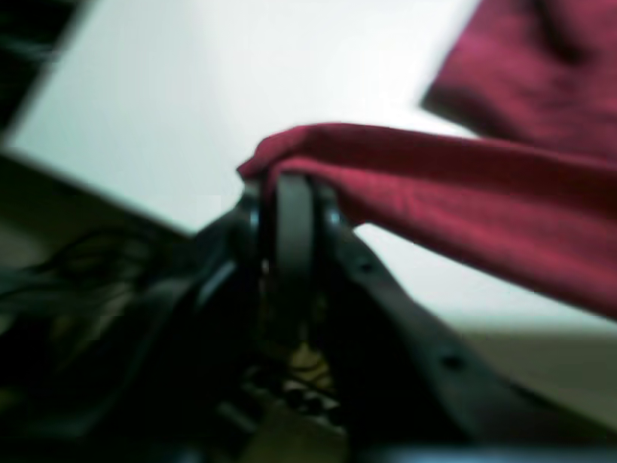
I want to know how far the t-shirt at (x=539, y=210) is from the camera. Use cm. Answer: It's roughly 19.3 cm from the lens.
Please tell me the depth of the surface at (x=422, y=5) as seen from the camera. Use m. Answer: 0.259 m or so.
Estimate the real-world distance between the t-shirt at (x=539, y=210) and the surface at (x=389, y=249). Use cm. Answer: Estimated: 7.0 cm.
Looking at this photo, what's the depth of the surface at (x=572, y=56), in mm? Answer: The depth is 244 mm.
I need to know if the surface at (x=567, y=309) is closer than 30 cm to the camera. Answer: yes
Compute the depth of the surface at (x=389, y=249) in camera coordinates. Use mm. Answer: Approximately 218 mm.
